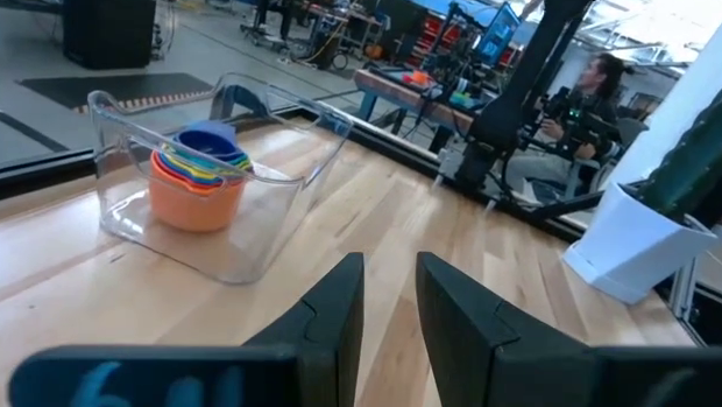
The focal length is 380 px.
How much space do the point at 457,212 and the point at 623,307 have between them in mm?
272

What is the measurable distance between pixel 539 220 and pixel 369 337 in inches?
20.62

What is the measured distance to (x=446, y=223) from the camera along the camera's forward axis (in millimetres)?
576

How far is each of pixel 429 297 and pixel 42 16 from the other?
12.983ft

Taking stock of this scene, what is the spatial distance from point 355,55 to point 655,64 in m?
2.80

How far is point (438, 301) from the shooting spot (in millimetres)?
84

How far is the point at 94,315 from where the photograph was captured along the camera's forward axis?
0.798 ft

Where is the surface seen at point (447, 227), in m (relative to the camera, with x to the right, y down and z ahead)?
(0.129, 0.037, 0.565)

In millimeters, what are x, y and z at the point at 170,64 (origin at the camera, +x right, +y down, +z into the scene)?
(-1592, -1157, 3128)

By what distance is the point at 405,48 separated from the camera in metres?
3.64

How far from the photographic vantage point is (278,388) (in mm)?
36

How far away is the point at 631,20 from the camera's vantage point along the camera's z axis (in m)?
3.21

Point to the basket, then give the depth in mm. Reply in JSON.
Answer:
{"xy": [247, 243], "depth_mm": 335}

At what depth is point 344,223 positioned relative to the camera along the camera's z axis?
466 millimetres

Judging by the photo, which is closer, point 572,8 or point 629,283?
point 629,283

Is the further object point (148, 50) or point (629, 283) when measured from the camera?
point (148, 50)

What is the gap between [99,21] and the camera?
246.5 cm

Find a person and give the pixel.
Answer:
(590, 91)
